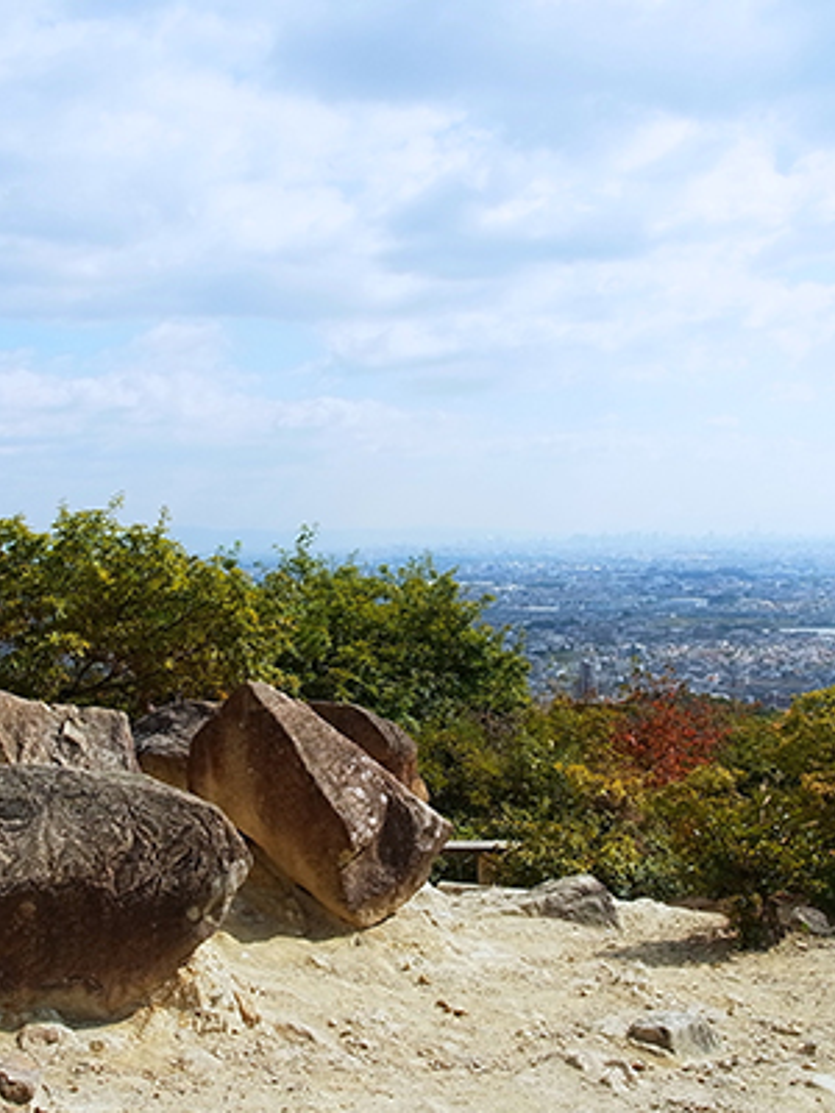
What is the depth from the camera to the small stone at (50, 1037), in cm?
598.0
